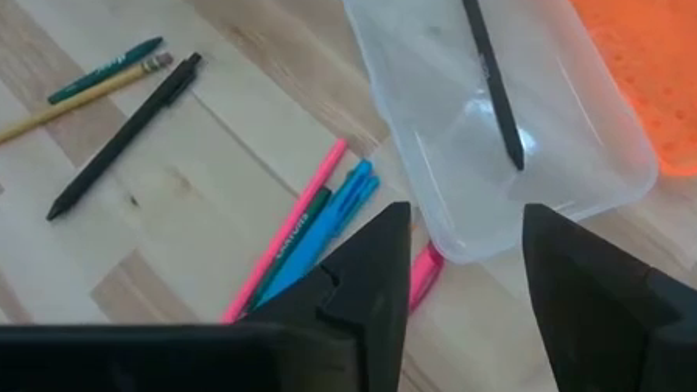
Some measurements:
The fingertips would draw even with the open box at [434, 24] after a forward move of 26.3 cm.
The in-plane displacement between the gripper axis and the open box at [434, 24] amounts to 0.1 cm left and 0.4 cm up.
